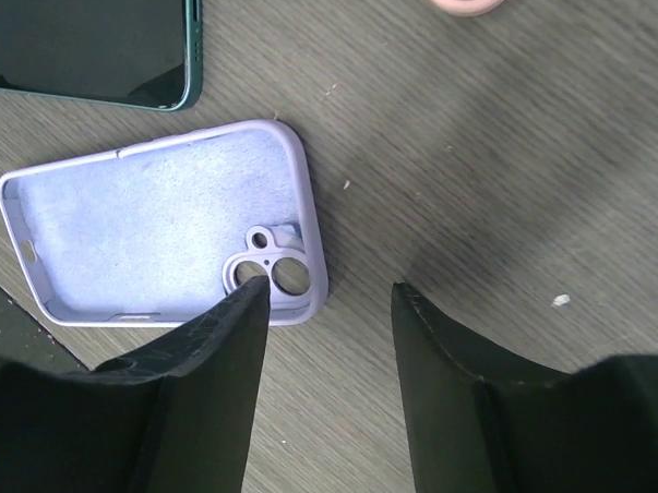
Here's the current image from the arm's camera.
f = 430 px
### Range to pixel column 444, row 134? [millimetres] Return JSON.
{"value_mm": 133}

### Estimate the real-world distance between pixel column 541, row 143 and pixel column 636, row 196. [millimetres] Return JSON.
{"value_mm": 31}

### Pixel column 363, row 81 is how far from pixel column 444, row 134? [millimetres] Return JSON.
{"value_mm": 31}

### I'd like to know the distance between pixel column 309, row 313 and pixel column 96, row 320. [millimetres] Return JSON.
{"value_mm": 113}

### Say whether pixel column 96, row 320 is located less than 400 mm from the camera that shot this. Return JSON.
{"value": true}

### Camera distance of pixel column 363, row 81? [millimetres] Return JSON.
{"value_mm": 136}

